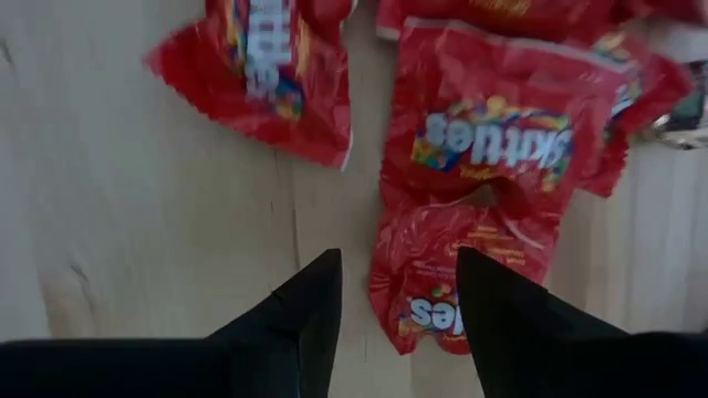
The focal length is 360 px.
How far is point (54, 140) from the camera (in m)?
0.12
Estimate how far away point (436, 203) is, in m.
0.14
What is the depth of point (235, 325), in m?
0.06
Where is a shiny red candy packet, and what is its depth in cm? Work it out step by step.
Position in the image: (254, 62)
Opposite edges: (168, 84), (347, 84)
Size in pixels = 347 - 168 = 179 px
Physical size ~ 5.6 cm
Distance from the camera = focal length * physical size / size in pixels = 360 * 5.6 / 179 = 11.3 cm
